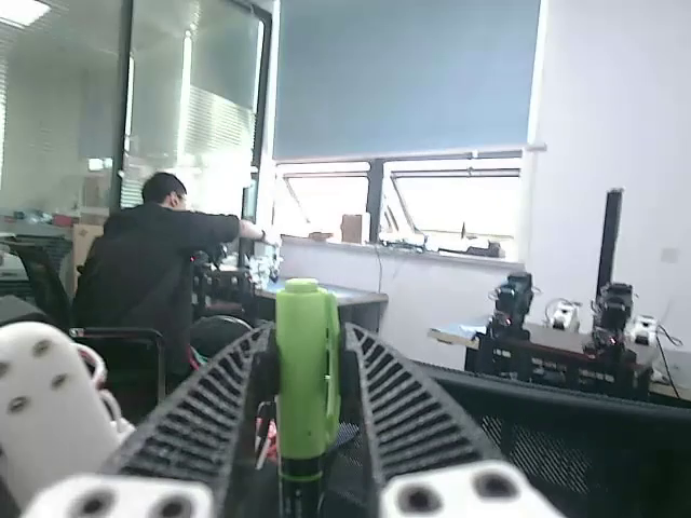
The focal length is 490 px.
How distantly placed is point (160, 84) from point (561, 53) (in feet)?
7.78

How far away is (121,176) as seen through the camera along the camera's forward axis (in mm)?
2993

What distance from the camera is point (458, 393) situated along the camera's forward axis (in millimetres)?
466

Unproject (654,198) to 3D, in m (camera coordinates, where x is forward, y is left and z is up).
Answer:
(2.061, -1.266, 0.260)

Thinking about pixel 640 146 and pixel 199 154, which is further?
pixel 199 154

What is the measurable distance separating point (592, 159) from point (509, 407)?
6.825 feet

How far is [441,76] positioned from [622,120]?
966 millimetres

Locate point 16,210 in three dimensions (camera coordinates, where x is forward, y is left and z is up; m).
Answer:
(2.628, 1.821, 0.262)

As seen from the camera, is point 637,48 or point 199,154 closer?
point 637,48

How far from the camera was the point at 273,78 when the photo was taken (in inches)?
138.79

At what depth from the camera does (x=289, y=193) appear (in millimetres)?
3548

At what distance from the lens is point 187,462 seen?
85 millimetres

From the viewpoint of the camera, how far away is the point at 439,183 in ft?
9.07

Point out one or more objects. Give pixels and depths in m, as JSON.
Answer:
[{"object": "green marker", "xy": [307, 367], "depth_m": 0.132}]

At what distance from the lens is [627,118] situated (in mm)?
2124

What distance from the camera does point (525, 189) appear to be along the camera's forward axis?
2.40m

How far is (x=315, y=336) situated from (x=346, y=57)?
3.23 meters
